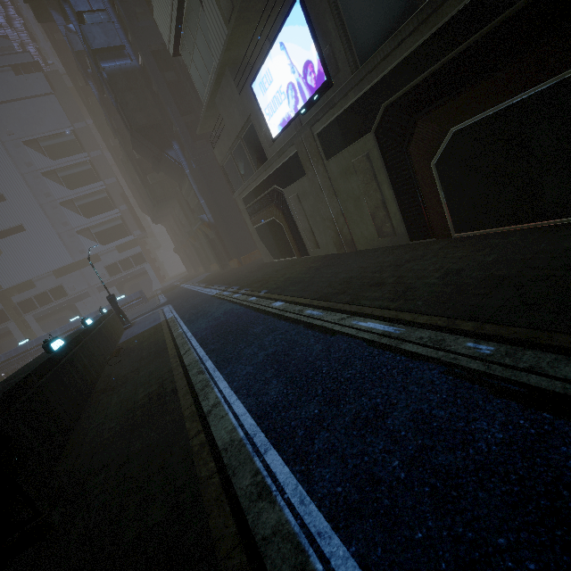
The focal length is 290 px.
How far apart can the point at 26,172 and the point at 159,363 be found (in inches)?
2610

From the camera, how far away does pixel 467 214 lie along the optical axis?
8.97 meters

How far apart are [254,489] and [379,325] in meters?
4.02

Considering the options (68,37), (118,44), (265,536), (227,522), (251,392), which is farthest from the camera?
(68,37)

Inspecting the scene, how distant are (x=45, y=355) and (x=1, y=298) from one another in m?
65.6

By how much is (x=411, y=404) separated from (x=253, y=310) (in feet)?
28.2

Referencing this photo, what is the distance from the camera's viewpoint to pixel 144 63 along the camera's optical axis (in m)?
28.4

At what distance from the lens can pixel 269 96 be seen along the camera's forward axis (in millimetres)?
13961

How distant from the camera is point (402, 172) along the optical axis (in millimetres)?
10164

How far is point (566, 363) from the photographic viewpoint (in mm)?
3484

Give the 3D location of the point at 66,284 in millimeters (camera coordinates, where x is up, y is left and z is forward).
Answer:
(267, 43682, 56938)

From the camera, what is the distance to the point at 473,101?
24.5ft

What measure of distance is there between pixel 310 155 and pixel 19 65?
73.1m

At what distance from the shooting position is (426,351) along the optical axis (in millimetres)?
4801

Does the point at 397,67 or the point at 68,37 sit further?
the point at 68,37

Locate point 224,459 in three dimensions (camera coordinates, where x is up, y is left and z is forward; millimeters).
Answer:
(-2725, 955, 4461)

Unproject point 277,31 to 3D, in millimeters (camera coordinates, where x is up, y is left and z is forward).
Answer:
(10578, 353, 11898)

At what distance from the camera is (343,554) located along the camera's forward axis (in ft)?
8.57

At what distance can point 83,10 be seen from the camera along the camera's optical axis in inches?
1082

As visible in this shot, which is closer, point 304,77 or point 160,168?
point 304,77

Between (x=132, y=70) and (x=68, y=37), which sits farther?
(x=68, y=37)

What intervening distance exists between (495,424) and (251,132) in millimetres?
18823

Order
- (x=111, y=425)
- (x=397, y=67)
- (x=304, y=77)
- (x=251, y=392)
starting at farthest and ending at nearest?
(x=304, y=77), (x=397, y=67), (x=111, y=425), (x=251, y=392)
